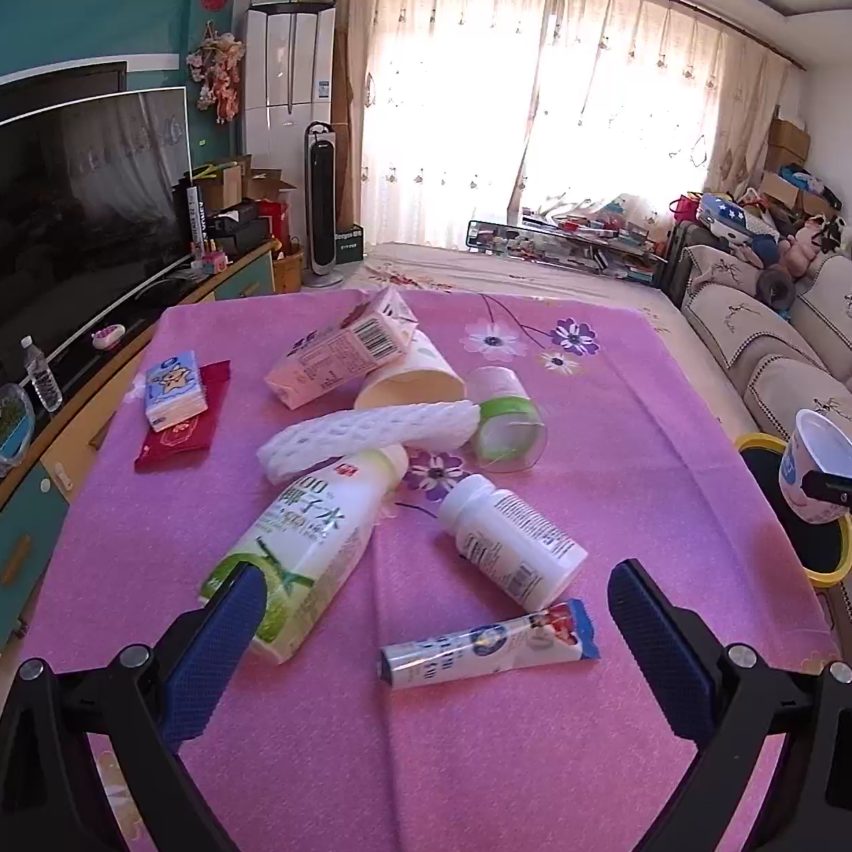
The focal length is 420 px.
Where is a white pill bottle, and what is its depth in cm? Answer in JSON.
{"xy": [532, 561], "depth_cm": 20.7}
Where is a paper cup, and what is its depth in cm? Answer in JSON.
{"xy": [422, 375], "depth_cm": 28.7}
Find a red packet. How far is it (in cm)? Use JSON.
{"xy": [194, 434], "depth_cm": 30.7}
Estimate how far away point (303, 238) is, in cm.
216.2
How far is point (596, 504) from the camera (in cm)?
29.1
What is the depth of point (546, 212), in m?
2.464
